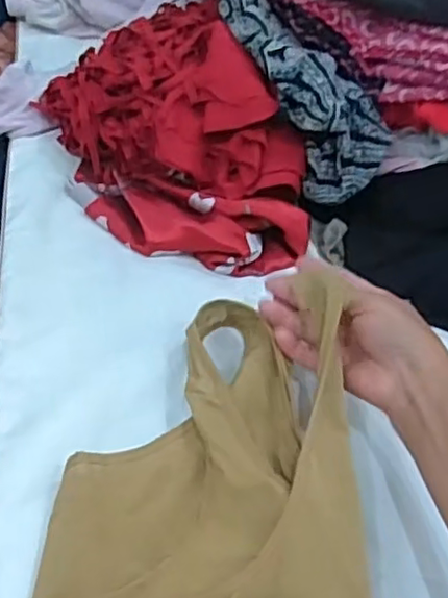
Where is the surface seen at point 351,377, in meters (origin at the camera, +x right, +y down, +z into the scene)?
(0.087, 0.055, 0.460)

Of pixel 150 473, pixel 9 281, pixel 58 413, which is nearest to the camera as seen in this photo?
pixel 150 473

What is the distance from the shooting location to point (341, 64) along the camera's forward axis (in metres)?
0.634

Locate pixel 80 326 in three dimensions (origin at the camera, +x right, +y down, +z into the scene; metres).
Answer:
(-0.116, 0.023, 0.538)

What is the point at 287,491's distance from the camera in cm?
41.1

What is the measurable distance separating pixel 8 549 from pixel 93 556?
0.066m

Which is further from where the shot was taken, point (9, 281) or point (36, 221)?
point (36, 221)

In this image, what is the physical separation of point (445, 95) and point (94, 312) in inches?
13.36

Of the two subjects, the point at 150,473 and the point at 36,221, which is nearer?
the point at 150,473

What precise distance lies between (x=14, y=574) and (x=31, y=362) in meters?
0.162

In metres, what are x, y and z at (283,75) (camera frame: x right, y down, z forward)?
(0.050, -0.187, 0.600)

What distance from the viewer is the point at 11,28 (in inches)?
33.71

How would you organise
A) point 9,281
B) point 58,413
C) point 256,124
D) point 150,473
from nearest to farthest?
point 150,473 < point 58,413 < point 9,281 < point 256,124

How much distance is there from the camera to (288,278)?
505 mm

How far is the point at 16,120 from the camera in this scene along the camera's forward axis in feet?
2.251

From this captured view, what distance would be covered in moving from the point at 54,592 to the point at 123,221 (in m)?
0.356

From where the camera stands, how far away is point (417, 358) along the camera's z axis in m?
0.424

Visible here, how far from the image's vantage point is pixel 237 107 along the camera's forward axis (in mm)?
613

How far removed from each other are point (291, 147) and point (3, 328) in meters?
0.298

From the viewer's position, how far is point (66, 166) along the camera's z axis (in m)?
0.670

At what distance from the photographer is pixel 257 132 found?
0.614 meters

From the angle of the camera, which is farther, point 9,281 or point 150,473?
point 9,281

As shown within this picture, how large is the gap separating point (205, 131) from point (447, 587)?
421 mm
